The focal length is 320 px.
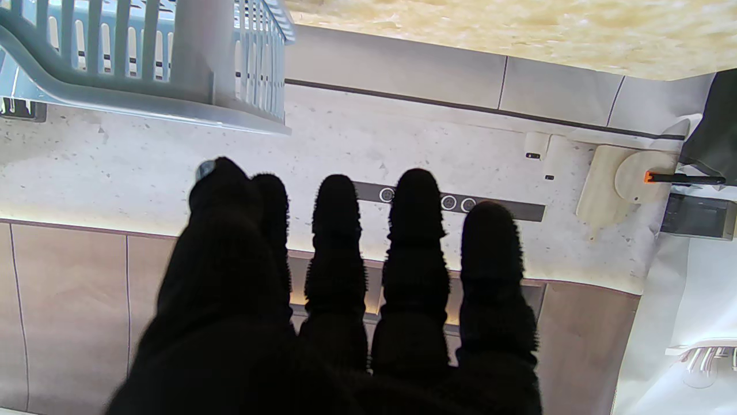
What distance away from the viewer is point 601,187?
2.063ft

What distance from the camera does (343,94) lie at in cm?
57.9

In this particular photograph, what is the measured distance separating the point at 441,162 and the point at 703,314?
1242 mm

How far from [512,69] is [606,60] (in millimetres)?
138

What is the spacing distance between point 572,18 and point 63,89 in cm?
51.3

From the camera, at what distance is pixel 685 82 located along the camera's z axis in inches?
21.28

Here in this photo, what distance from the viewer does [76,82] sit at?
217mm

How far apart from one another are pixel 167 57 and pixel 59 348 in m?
0.839

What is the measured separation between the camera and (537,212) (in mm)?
638

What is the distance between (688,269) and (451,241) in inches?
40.20

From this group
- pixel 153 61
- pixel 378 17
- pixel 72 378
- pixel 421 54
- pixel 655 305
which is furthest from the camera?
pixel 655 305

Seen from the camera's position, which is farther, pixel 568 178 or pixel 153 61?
pixel 568 178

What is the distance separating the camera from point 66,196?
2.101 ft

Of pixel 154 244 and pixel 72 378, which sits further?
pixel 72 378

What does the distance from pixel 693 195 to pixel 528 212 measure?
821 millimetres

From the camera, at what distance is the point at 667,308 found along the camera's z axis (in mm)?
1072

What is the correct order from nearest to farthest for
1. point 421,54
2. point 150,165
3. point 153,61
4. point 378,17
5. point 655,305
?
point 153,61
point 378,17
point 421,54
point 150,165
point 655,305

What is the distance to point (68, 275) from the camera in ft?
2.219

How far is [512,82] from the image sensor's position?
57.7 cm

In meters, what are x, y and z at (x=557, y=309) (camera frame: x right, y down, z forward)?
(0.458, 0.210, 0.693)

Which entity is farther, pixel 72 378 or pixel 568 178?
pixel 72 378

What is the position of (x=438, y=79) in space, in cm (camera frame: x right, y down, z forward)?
(16.0, -24.6, 57.3)

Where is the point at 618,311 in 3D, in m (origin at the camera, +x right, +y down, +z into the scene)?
(0.573, 0.206, 0.664)
